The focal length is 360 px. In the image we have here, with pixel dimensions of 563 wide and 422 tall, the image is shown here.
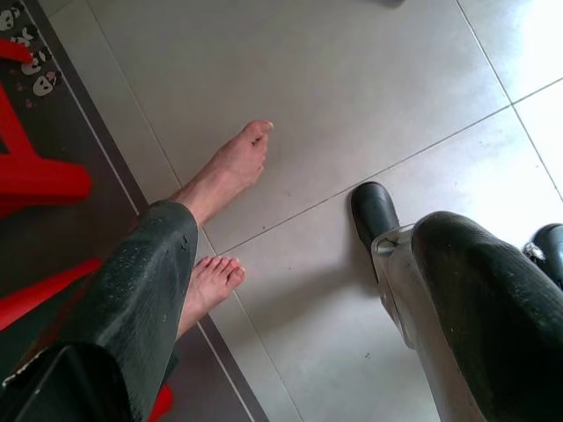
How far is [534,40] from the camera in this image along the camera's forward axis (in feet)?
1.93

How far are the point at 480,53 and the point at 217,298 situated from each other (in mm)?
605

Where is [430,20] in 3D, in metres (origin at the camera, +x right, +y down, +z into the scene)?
(0.247, -0.323, 0.603)

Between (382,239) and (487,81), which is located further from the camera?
(487,81)

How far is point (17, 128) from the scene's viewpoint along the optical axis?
66.0cm

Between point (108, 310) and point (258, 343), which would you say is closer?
point (108, 310)

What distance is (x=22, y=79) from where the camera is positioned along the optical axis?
714 mm

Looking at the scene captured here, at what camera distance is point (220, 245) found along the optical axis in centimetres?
68.2

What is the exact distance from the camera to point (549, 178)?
0.60m

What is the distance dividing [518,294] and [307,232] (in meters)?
0.60

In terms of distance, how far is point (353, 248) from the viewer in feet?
2.13

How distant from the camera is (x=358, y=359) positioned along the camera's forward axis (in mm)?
665

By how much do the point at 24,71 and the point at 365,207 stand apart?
28.45 inches

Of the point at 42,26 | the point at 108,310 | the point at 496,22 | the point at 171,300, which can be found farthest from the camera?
the point at 42,26

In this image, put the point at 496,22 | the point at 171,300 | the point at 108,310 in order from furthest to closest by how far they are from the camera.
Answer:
the point at 496,22 > the point at 171,300 > the point at 108,310

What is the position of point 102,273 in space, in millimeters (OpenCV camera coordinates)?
(-33, 11, 65)

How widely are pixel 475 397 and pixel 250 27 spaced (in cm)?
67.7

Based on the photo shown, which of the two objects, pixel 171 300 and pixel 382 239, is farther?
pixel 382 239

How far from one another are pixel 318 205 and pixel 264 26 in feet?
1.09

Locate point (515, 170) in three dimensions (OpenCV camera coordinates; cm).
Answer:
(39.6, -6.8, 60.9)

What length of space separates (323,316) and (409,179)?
294 millimetres

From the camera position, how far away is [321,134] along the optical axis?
0.64 m

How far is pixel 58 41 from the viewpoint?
0.69 m
